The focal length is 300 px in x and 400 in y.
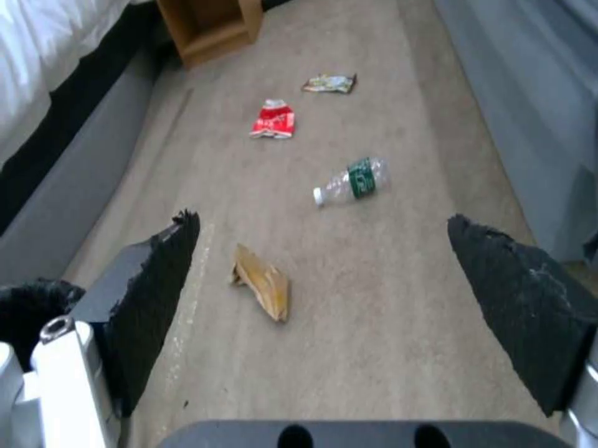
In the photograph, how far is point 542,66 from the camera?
0.414 meters

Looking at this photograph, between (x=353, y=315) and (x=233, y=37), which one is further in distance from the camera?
(x=233, y=37)

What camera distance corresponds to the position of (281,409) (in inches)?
20.77

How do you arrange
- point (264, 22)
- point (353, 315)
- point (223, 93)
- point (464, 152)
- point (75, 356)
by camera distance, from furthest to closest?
point (264, 22) → point (223, 93) → point (464, 152) → point (353, 315) → point (75, 356)

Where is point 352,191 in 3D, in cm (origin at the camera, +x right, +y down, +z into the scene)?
(12.8, -5.8, 71.6)

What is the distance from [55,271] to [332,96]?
3.185 feet

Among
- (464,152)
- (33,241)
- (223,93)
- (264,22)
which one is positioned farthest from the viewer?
(264,22)

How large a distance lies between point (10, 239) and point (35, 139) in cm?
24.0

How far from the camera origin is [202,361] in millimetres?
629

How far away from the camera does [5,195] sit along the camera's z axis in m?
0.813

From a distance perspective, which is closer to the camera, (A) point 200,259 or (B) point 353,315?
(B) point 353,315

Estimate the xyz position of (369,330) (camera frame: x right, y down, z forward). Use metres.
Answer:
(0.129, 0.147, 0.554)

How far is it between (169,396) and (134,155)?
90.0cm

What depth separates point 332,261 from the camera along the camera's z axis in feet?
2.165

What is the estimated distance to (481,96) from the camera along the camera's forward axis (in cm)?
70.9

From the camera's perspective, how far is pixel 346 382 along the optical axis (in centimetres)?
51.8

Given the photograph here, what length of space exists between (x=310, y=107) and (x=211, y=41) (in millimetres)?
807

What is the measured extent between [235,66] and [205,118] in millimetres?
305

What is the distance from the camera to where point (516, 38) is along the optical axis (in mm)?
477

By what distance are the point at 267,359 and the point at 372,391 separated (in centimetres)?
20.3

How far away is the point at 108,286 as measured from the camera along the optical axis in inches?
2.87

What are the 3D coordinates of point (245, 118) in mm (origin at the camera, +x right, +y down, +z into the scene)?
(-197, -293, 1121)

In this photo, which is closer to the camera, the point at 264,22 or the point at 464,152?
the point at 464,152
